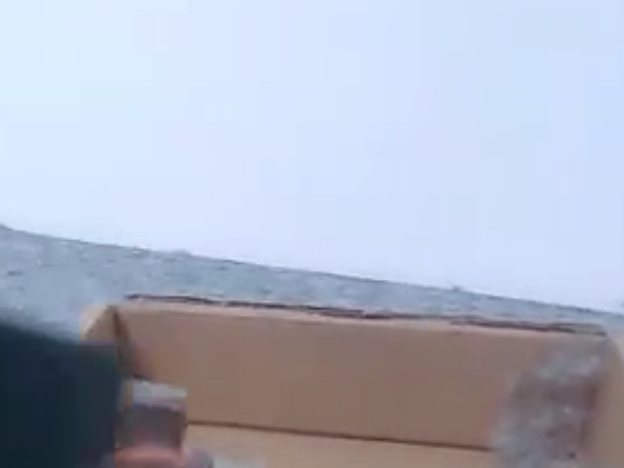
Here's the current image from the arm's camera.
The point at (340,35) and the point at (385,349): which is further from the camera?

The point at (340,35)

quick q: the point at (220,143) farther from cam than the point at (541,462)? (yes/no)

Yes

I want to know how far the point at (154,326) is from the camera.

30.8 cm

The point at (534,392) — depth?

30.3 cm

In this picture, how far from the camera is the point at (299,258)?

47.2 cm

